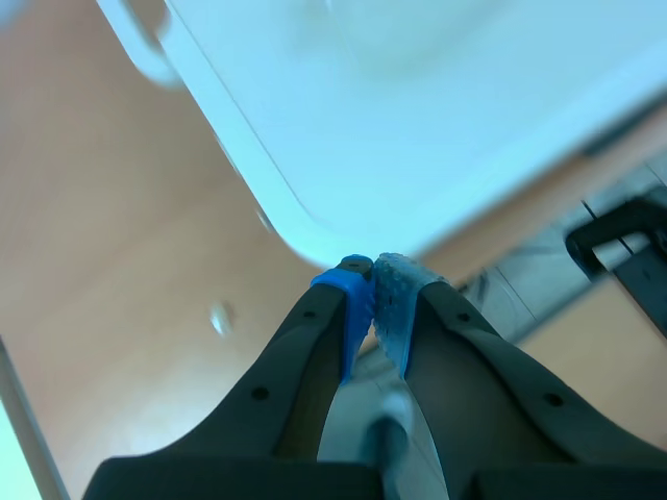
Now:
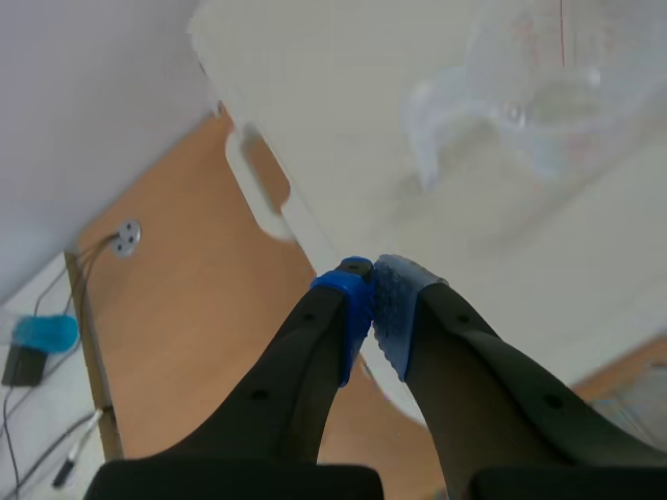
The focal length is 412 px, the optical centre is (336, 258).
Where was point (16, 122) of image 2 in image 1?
out of view
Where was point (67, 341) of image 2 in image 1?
out of view
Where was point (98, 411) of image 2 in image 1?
out of view
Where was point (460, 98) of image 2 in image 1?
out of view
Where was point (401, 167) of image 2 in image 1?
out of view
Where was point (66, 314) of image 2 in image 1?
out of view
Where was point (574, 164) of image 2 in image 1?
out of view
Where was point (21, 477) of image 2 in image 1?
out of view
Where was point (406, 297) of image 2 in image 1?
on the gripper
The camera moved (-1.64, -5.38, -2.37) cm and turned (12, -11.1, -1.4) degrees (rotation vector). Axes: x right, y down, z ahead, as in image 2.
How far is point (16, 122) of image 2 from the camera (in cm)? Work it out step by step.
Same point in image 1: out of view, so can't triangulate
Depth by eye ~ 60.8 cm
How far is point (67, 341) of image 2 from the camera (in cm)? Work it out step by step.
Same point in image 1: out of view, so can't triangulate
Depth by eye ~ 70.4 cm
